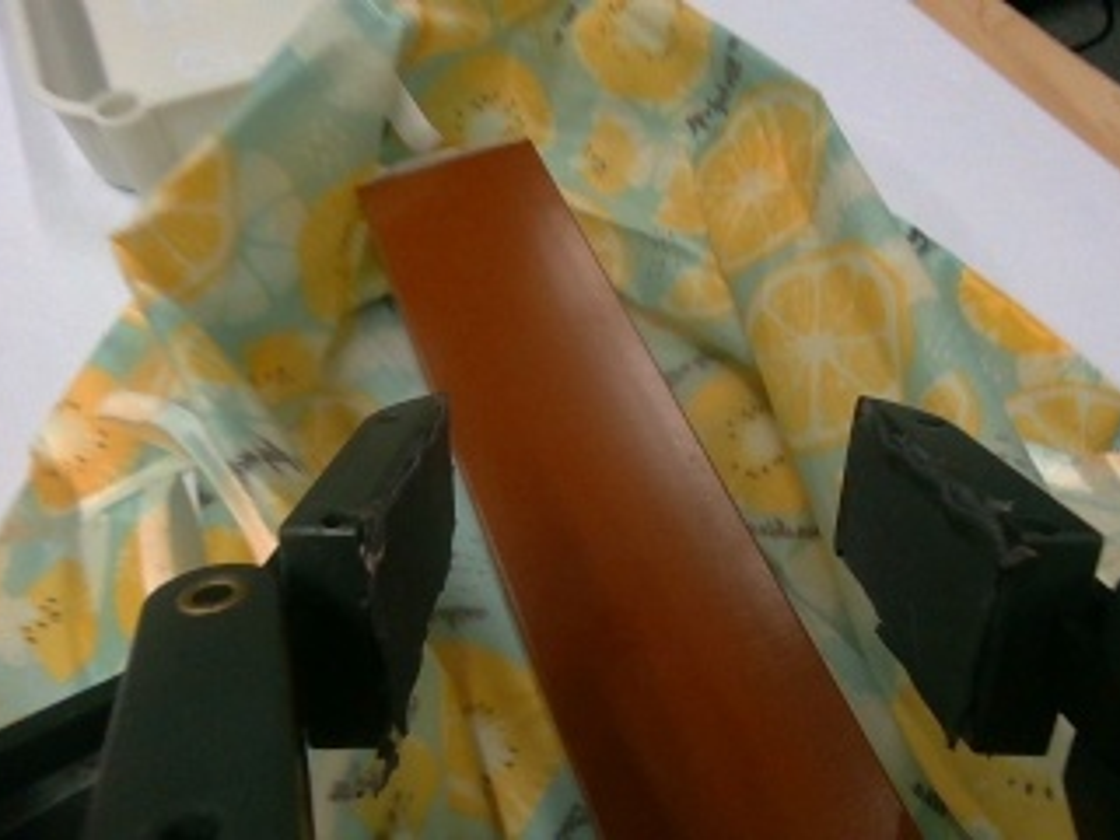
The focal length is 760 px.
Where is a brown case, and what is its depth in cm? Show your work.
Pixel: (603, 526)
Edge pixels: (507, 587), (712, 472)
Span in pixels = √((712 − 507)² + (587 − 472)²) = 235 px
True span ≈ 4.7 cm
Depth = focal length × true span / span in pixels = 760 × 4.7 / 235 = 15.2 cm
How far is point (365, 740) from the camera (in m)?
0.076
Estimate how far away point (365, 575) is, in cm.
7.0
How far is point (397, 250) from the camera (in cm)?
18.5
